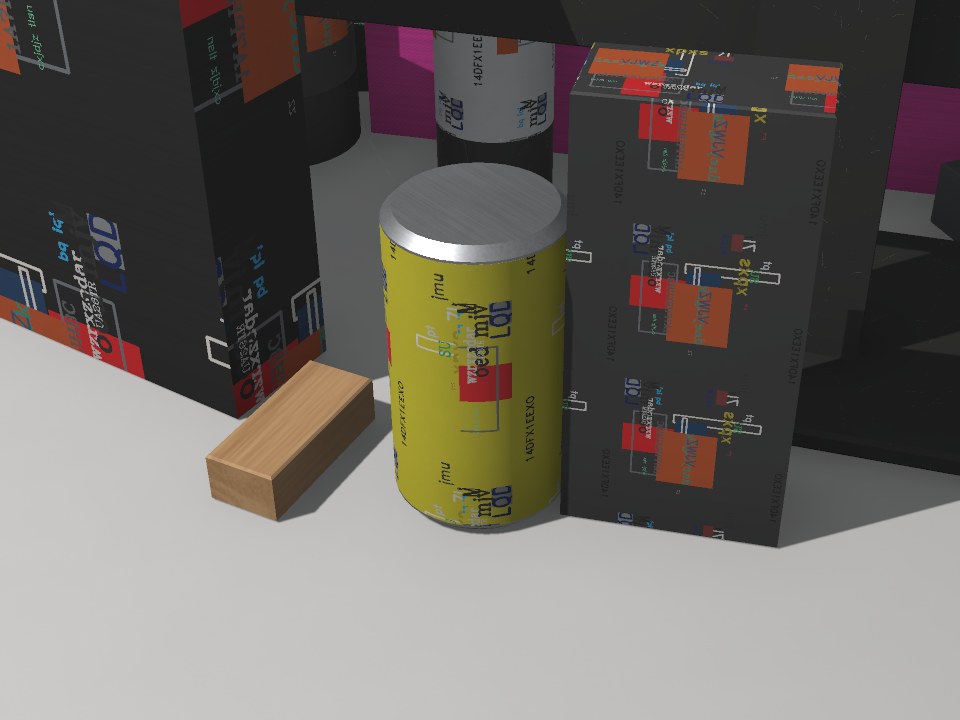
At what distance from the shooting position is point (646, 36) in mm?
579

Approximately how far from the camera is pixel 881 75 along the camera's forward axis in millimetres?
530

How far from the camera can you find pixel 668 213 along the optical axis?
45.5 centimetres

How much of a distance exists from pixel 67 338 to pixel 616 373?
0.27 m

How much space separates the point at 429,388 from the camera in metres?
0.50

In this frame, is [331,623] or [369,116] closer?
[331,623]

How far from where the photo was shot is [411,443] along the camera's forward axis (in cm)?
51.9

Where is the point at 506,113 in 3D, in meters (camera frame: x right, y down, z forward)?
(0.013, -0.120, 0.697)

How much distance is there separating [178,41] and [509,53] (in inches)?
8.68

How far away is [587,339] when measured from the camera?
19.30 inches

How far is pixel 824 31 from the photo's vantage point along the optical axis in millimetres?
528

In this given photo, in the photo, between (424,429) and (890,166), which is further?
(890,166)

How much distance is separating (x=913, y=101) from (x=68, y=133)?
0.41 metres

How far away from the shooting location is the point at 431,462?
1.692ft

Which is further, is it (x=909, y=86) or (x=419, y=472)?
(x=909, y=86)

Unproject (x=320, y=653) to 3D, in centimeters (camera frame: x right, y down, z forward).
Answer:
(-5.4, 9.9, 48.3)

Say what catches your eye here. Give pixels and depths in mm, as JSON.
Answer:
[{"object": "box", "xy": [690, 283], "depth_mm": 468}, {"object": "block", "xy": [291, 440], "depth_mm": 544}]
